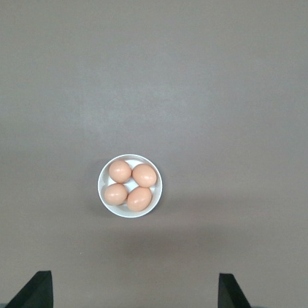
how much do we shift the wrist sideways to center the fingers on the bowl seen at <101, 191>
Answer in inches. Left 3.5 inches.
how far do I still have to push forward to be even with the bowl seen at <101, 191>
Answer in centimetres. 36.6 centimetres.
